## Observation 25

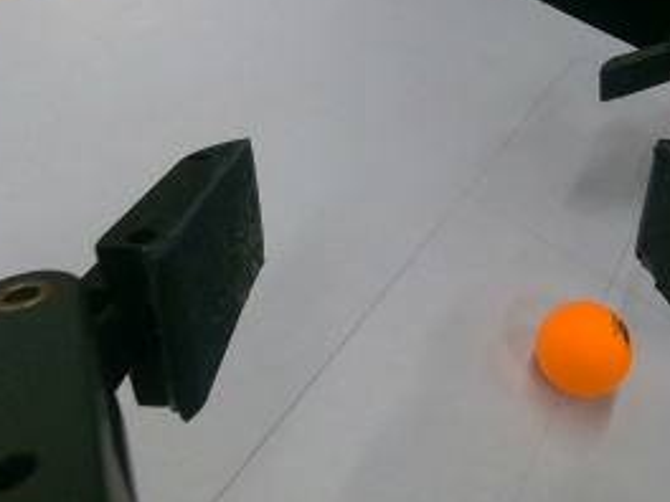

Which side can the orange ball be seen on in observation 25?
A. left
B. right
B.
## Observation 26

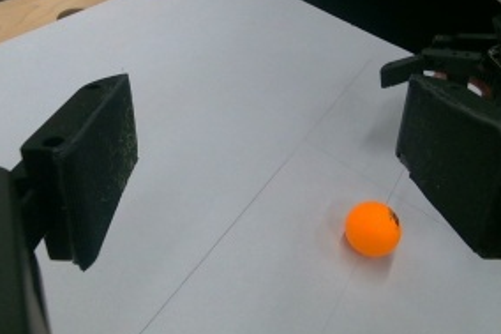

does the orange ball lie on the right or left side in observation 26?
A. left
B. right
B.
